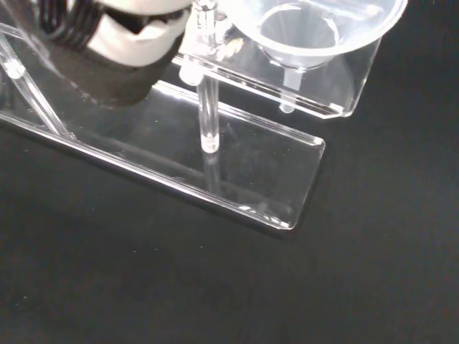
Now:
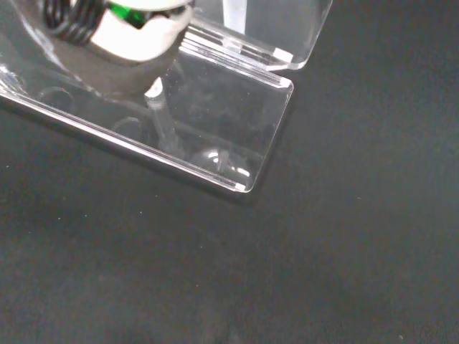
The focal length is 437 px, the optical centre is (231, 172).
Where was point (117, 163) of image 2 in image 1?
[182, 205]
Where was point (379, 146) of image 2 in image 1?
[399, 192]
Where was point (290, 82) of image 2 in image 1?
[322, 141]
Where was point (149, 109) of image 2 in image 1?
[206, 164]
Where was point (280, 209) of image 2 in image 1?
[319, 244]
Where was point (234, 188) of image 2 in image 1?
[278, 226]
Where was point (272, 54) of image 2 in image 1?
[329, 106]
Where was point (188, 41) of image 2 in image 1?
[238, 109]
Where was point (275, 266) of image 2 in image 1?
[316, 293]
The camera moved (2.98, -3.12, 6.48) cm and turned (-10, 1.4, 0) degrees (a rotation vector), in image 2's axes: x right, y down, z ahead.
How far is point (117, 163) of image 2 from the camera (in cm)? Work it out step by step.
In image 1: (182, 205)
Lens distortion: small
Corrected for the turn = (182, 205) rotated by (10, -1.4, 0) degrees = (171, 129)
Disparity in x = 171 - 117 = 54 px
Pixels from centre = 171 - 231 = -60 px
Depth = (focal length · move right - pixels from centre · move ahead) / disparity = (437 · 2.98 - (-60) · 6.48) / 54 = (1302.26 - (-388.8)) / 54 = 1691.06 / 54 = 31.3 cm
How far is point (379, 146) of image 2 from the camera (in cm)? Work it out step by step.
In image 1: (399, 192)
Lens distortion: small
Corrected for the turn = (399, 192) rotated by (10, -1.4, 0) degrees = (388, 116)
Disparity in y = 116 - 146 = -30 px
Pixels from centre = 116 - 172 = -56 px
Depth = (focal length · move down - pixels from centre · move ahead) / disparity = (437 · (-3.12) - (-56) · 6.48) / (-30) = (-1363.44 - (-362.88)) / (-30) = -1000.56 / (-30) = 33.4 cm
